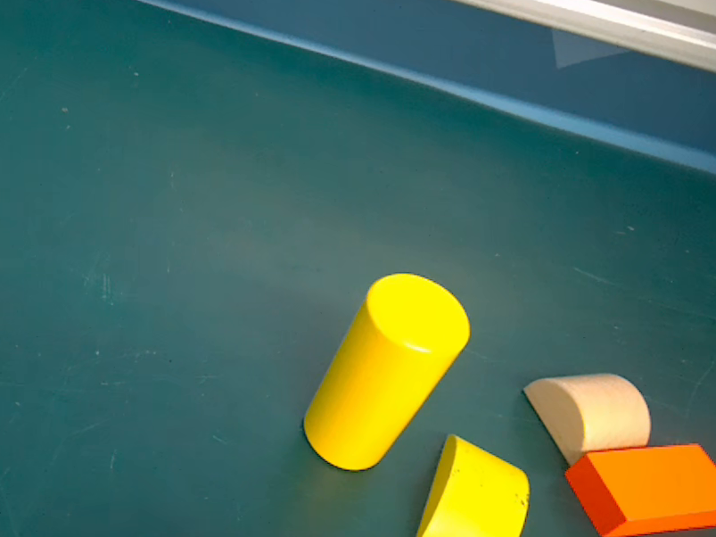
Judging by eye, the spot at pixel (209, 444) is 0.187m from the camera.
Along the camera's viewing axis, the spot at pixel (355, 81) is 0.403m out.
In this image, the depth of the spot at pixel (129, 4) is roughly 0.386m.
